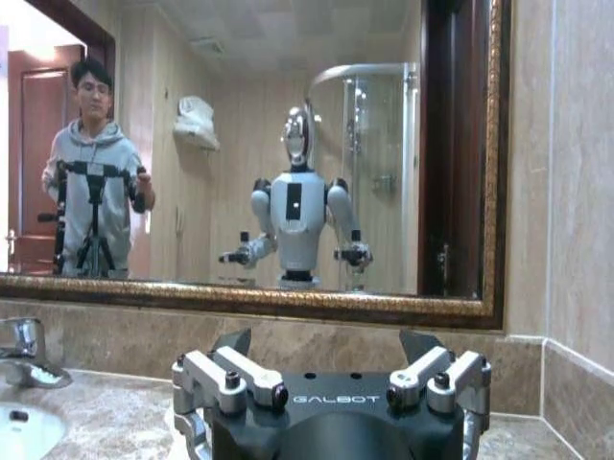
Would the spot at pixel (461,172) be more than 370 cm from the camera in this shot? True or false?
False.
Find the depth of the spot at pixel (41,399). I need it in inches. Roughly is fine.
It's 27 in away.
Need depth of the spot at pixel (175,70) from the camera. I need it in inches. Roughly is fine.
It's roughly 102 in from the lens.
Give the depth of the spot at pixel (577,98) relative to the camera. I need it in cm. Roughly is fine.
It's 56 cm away.
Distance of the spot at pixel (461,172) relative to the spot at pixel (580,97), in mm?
I'd say 998 mm.
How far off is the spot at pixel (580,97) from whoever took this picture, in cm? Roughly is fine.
The depth is 55 cm.
